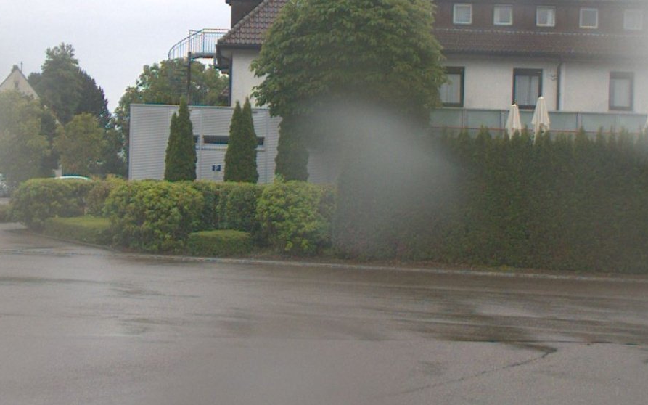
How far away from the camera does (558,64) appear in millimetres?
48590

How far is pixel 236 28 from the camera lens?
47406mm

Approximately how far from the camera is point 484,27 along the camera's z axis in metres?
48.7

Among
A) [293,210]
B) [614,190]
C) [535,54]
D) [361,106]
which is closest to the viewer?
[614,190]

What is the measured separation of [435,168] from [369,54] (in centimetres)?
507

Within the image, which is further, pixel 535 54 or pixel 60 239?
pixel 535 54

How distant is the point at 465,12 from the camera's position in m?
48.8

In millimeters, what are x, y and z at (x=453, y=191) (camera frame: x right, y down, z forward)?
(2905, -242, 26707)

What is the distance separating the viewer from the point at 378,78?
30.6m

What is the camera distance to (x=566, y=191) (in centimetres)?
2610

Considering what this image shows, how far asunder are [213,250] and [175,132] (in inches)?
489

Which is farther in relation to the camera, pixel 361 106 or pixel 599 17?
pixel 599 17

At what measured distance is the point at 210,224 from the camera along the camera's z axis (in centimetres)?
3165

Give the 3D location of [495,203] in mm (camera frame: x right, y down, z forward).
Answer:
(3770, 25, 26449)

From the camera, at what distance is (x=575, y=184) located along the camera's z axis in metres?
26.1

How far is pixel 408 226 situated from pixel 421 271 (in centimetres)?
152

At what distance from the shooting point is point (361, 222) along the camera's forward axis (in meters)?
27.1

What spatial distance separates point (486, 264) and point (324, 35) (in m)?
7.79

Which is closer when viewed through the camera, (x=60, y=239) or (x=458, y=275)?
(x=458, y=275)

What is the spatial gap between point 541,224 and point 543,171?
110 centimetres

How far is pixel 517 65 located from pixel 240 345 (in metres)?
38.3

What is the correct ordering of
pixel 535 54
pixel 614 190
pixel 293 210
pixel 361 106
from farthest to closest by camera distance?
pixel 535 54
pixel 361 106
pixel 293 210
pixel 614 190

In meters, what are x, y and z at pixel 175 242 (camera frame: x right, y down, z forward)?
(-3.60, 0.93, 28.35)
